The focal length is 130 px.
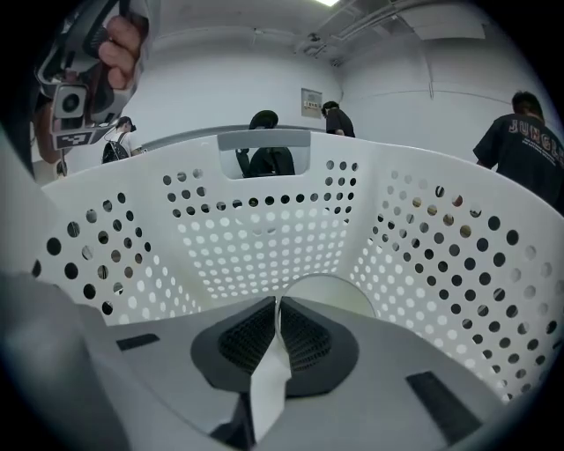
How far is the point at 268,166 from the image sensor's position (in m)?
1.692

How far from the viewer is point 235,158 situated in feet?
7.033

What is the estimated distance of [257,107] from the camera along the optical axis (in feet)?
5.693

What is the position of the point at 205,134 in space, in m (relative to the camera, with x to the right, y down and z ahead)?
(-1.231, -1.588, 1.748)

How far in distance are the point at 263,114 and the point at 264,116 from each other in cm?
1.4

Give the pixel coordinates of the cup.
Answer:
(328, 292)

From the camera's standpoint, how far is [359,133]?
194.7cm

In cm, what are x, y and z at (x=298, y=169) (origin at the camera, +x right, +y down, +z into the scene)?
(37.2, -126.0, 259.9)

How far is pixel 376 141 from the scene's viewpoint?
5.617 feet

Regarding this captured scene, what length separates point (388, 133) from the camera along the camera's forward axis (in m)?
1.473

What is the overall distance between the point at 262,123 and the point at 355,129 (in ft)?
8.064

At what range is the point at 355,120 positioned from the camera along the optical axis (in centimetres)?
191.2

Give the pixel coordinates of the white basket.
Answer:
(263, 237)

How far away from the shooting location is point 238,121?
5.805 feet
